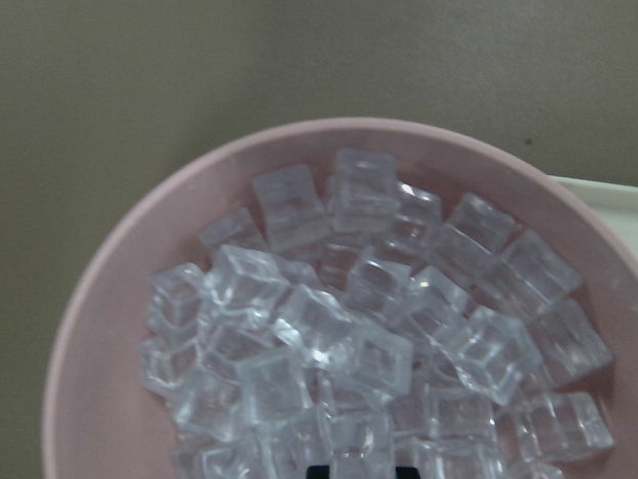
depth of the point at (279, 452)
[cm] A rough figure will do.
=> about 18 centimeters
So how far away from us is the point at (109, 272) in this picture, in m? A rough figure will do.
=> about 0.16 meters
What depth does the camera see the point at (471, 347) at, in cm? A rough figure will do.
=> about 17 centimeters
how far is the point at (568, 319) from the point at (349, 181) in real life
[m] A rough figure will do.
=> about 0.09 meters
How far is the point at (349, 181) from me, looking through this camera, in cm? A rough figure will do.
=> about 16 centimeters
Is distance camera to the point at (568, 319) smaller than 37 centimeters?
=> yes
